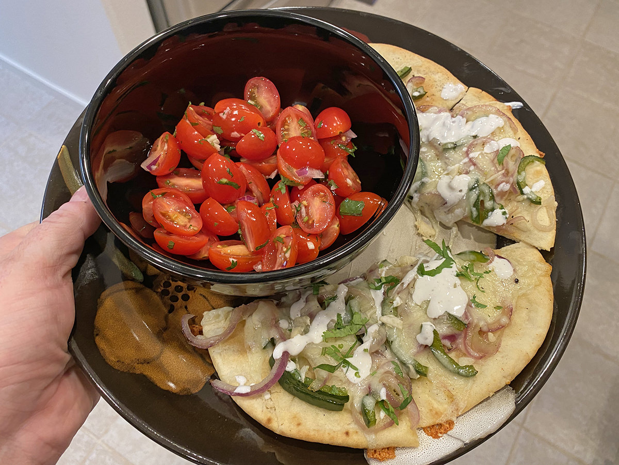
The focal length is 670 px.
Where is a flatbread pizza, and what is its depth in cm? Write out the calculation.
Location: (409, 301)
Edges: (288, 434), (533, 143)
Apparent span = sqrt((533 - 288)**2 + (434 - 143)**2) = 380 px
Real span ~ 19.8 cm
Distance from the camera = focal length * real span / apparent span = 670 * 19.8 / 380 = 34.9 cm
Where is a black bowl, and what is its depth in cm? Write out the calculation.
Location: (221, 74)
Edges: (80, 136), (414, 111)
Apparent span = sqrt((414 - 80)**2 + (136 - 111)**2) = 335 px
Real span ~ 16.9 cm
Distance from the camera = focal length * real span / apparent span = 670 * 16.9 / 335 = 33.8 cm
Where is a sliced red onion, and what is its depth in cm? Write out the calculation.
Location: (258, 386)
Edges: (220, 391), (285, 369)
Apparent span = sqrt((285 - 220)**2 + (391 - 369)**2) = 69 px
Real span ~ 3.4 cm
Distance from the camera = focal length * real span / apparent span = 670 * 3.4 / 69 = 33.0 cm
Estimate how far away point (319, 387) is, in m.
0.333
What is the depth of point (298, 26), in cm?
33.5
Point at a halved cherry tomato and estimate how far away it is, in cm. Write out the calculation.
Location: (180, 242)
Edges: (155, 239), (205, 244)
Apparent span = sqrt((205 - 155)**2 + (244 - 239)**2) = 50 px
Real span ~ 2.4 cm
Distance from the camera = focal length * real span / apparent span = 670 * 2.4 / 50 = 32.2 cm
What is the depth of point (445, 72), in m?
0.406
